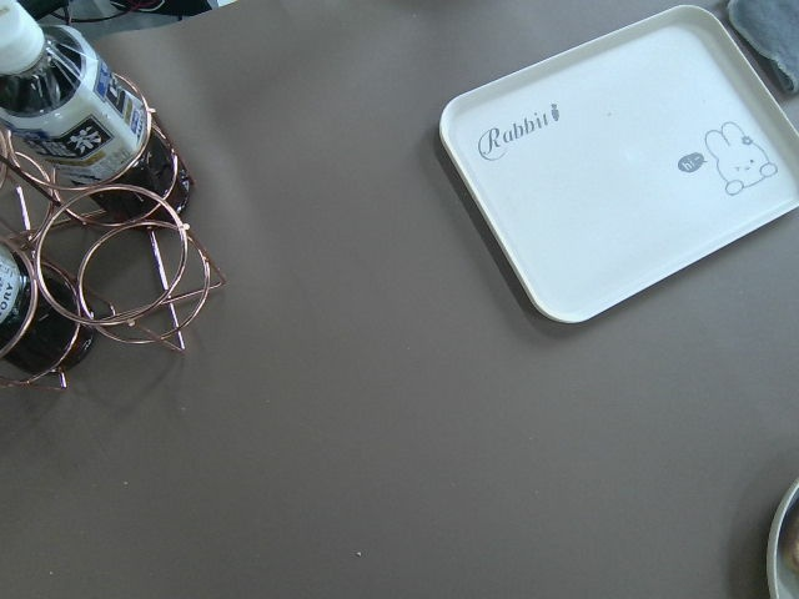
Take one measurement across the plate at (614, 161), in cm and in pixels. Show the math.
Actual size ≈ 22.2 cm
Edges: (573, 50), (687, 263)
Apparent size = √((687 − 573)² + (263 − 50)²) = 242 px
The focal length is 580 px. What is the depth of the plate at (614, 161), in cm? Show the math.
Depth = focal length × actual size ÷ apparent size = 580 × 22.2 ÷ 242 = 53.2 cm
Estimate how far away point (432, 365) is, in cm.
46.2
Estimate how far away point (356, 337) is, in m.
0.461
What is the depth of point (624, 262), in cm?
49.9
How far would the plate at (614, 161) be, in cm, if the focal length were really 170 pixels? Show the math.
Depth = focal length × actual size ÷ apparent size = 170 × 22.2 ÷ 242 = 15.6 cm
